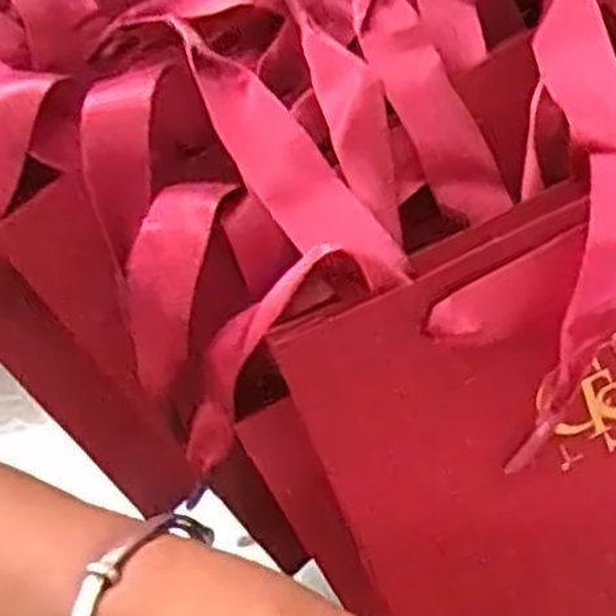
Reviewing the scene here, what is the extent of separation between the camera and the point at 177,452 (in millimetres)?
306

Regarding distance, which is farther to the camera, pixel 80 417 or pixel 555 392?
pixel 80 417

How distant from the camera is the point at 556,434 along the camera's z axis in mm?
235

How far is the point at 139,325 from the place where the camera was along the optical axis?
0.261 m

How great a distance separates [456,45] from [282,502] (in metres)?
0.141

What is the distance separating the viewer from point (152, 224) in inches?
9.96

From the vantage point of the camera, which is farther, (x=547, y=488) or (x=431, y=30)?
(x=431, y=30)

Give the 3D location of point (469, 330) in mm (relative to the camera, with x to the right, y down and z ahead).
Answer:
(39, 6, 221)

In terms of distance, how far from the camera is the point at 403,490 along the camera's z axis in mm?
233

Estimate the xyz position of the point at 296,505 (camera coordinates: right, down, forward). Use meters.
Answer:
(-0.003, 0.056, 0.259)

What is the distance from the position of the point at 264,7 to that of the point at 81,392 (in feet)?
0.429

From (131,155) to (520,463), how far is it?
137 millimetres

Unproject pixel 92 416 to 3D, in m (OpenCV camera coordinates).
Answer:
(-0.070, 0.036, 0.305)

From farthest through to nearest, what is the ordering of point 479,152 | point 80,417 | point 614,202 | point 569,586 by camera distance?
point 80,417, point 479,152, point 569,586, point 614,202

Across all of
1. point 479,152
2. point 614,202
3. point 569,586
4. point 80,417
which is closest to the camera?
point 614,202

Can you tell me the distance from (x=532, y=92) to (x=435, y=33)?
33 millimetres

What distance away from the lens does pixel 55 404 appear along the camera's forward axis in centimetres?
30.8

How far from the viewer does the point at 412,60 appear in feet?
0.889

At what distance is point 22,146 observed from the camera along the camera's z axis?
0.278 meters

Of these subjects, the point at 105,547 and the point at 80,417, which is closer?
the point at 105,547

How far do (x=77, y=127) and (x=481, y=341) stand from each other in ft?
0.424

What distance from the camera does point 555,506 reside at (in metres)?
0.240

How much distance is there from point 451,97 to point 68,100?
4.26 inches
